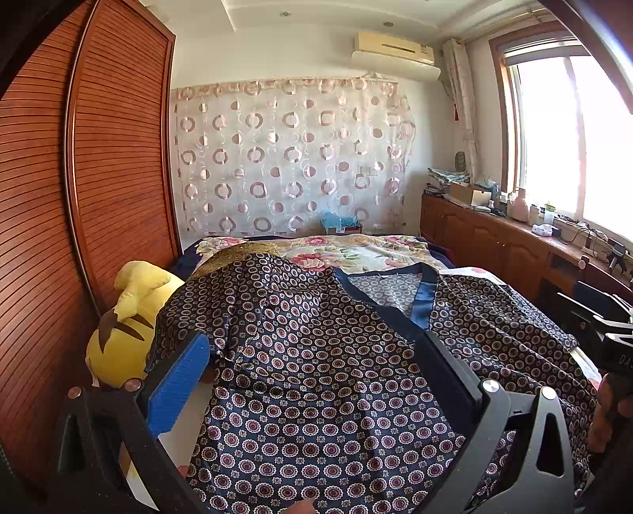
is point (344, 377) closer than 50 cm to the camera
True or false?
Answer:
True
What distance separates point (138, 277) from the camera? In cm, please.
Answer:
47.8 cm
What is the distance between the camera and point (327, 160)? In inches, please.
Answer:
76.7 in
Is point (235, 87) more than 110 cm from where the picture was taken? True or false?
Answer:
True
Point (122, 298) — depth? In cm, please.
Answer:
42.4 cm
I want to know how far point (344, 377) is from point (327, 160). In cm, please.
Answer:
197.7 cm
